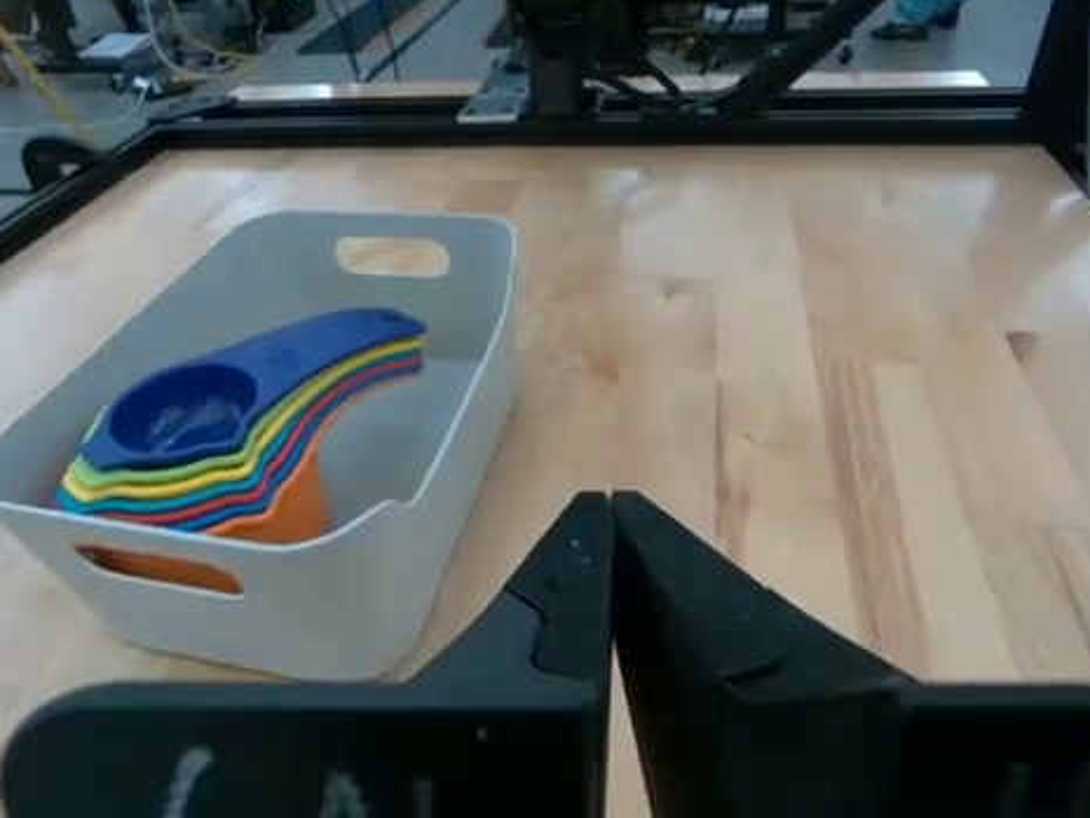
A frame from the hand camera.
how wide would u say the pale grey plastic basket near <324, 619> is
Around 21.1 cm
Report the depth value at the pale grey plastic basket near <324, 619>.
Around 22.1 cm
